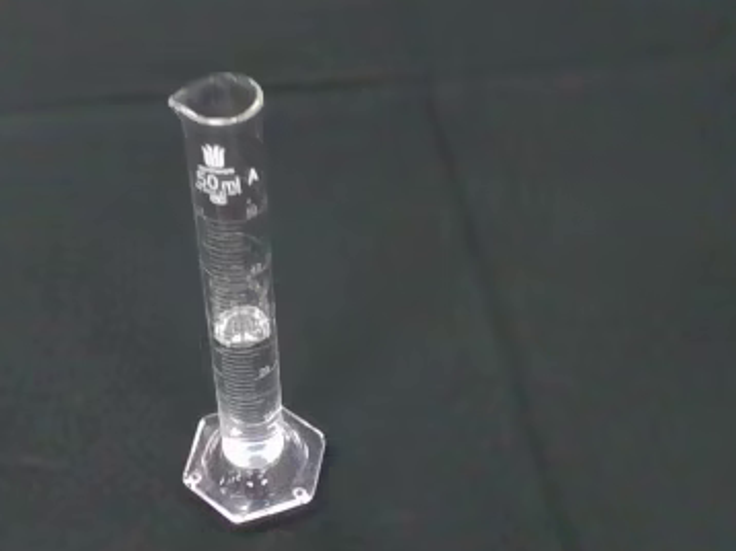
The spot at (237, 186) or the spot at (403, 97), farther from camera?
the spot at (403, 97)
Given 20 centimetres, is the spot at (430, 541) nearer the camera than that?
no
Which of the spot at (564, 208) and the spot at (85, 17) is at the front, depth-wise?
the spot at (564, 208)
From this vantage point, how far off is the spot at (167, 126)? I need it in cm.
about 70.5 centimetres
How far into the scene is the spot at (362, 153), counting from the camera? I need it in cm.
about 69.1 centimetres
